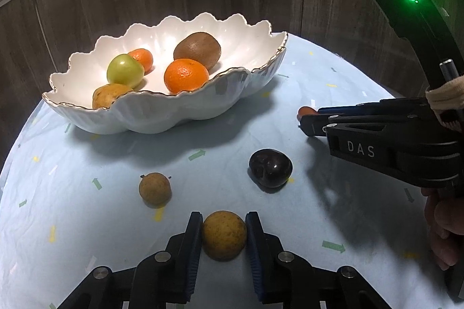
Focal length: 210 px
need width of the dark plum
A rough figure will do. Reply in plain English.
To grasp the dark plum, the gripper must open about 0.03m.
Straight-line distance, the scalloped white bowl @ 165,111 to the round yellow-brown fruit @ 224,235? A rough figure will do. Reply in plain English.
In the real scene, the scalloped white bowl and the round yellow-brown fruit @ 224,235 are separated by 0.09m, point to point.
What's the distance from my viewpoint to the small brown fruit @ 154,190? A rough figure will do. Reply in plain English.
The scene depth at the small brown fruit @ 154,190 is 0.13m.
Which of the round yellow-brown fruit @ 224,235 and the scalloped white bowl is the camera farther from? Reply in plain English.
Given the round yellow-brown fruit @ 224,235 and the scalloped white bowl, the farther one from the lens is the scalloped white bowl.
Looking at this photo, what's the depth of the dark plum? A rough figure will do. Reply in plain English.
The camera sees the dark plum at a depth of 0.13m.
